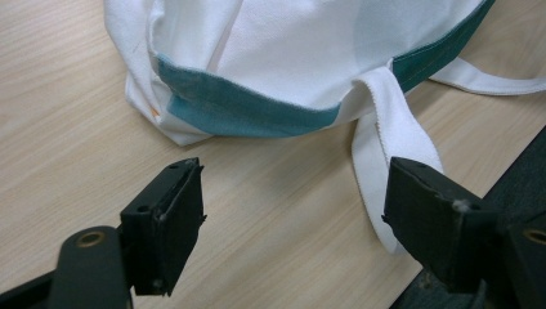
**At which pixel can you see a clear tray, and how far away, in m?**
This image doesn't seem to have a clear tray in it.

**Point to a strap, then give the depth in m.**
(392, 135), 0.126 metres

